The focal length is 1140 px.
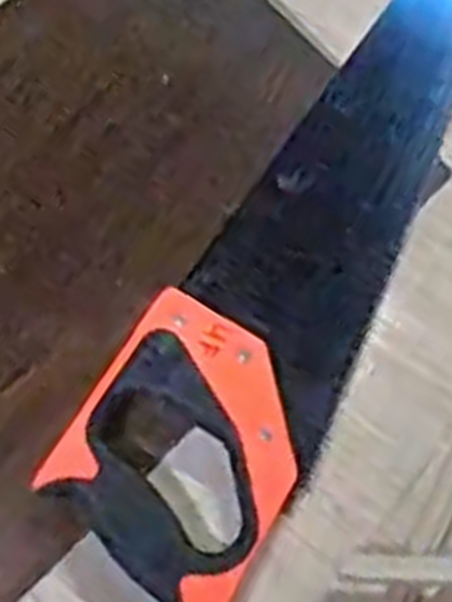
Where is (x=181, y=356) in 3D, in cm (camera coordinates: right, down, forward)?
(-2.2, 2.8, 60.0)

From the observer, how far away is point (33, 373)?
24.11 inches

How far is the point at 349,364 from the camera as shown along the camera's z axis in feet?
2.014

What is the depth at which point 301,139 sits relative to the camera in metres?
0.650

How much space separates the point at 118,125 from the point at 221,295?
0.374ft

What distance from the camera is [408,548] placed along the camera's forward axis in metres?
0.575

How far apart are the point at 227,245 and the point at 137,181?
0.061 m

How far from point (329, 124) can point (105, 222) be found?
0.141m

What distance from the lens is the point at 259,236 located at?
0.630m

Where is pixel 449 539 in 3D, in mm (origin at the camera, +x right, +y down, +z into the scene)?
(111, 117, 575)

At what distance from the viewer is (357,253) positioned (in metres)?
0.632

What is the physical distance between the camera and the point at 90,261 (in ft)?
2.051

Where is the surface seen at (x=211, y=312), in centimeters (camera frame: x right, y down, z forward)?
(-0.7, 0.6, 60.4)

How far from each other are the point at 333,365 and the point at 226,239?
9.1cm

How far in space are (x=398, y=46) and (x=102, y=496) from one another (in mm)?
312

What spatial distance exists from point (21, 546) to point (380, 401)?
195mm

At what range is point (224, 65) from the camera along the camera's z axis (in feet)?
2.160

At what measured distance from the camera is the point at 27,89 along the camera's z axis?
0.647 m
